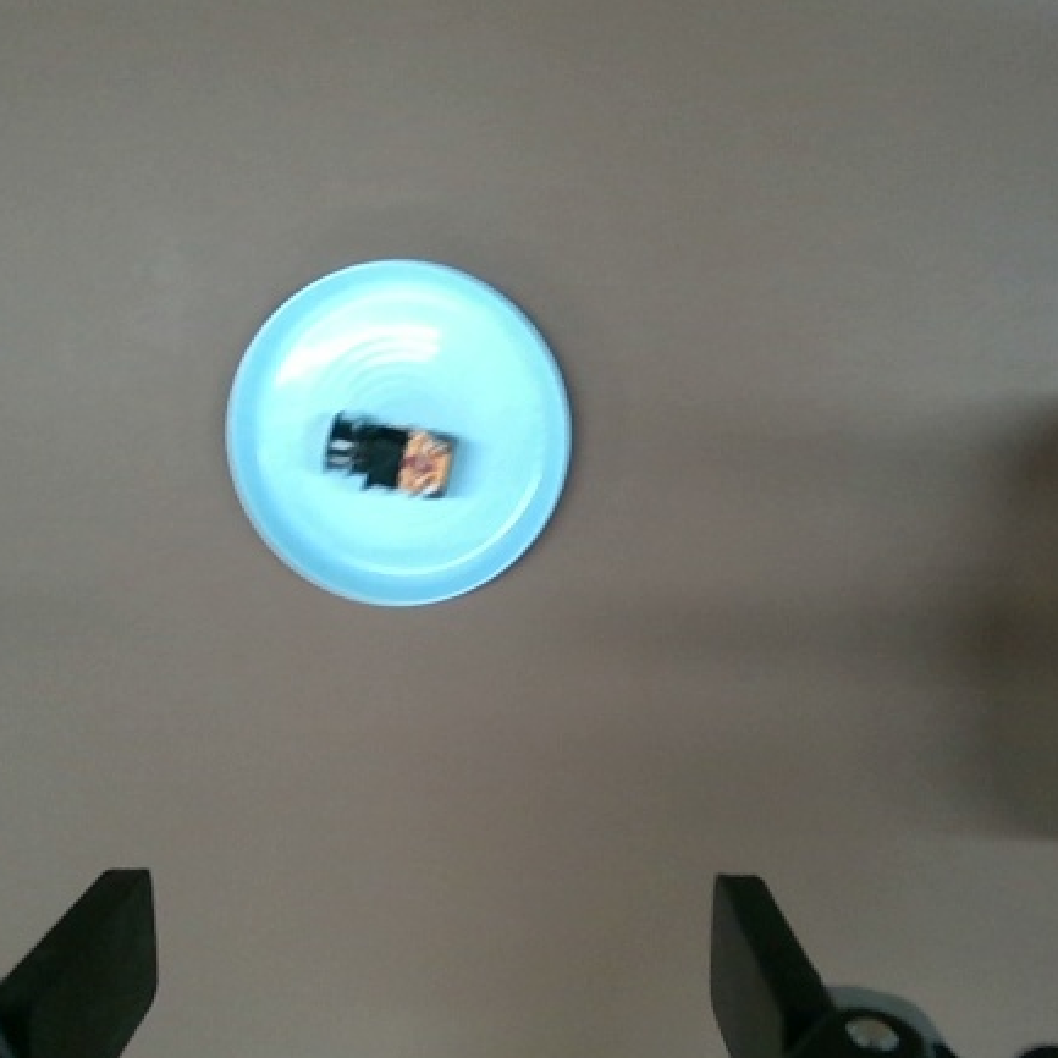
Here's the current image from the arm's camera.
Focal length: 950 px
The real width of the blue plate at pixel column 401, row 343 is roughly 0.185 meters.
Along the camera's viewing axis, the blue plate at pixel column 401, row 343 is 0.514 meters out.
